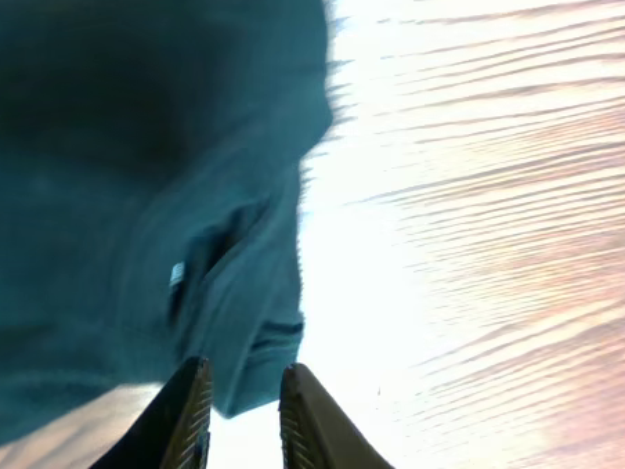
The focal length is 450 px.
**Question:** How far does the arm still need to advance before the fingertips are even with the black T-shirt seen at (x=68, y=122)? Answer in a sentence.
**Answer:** The forward distance from the fingertips along the approach axis to the black T-shirt seen at (x=68, y=122) is 9.5 centimeters.

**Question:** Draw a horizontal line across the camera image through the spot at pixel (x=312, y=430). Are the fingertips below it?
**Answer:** No.

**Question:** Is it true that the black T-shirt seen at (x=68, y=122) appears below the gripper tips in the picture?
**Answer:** No.

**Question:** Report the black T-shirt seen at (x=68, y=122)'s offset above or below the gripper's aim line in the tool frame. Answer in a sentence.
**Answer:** Aligning the fingers with the black T-shirt seen at (x=68, y=122), as seen in the wrist camera, takes a vertical move of 3.2 centimeters up.

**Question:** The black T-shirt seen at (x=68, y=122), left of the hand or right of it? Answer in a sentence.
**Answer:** For alignment with the black T-shirt seen at (x=68, y=122), the direction of travel is left.

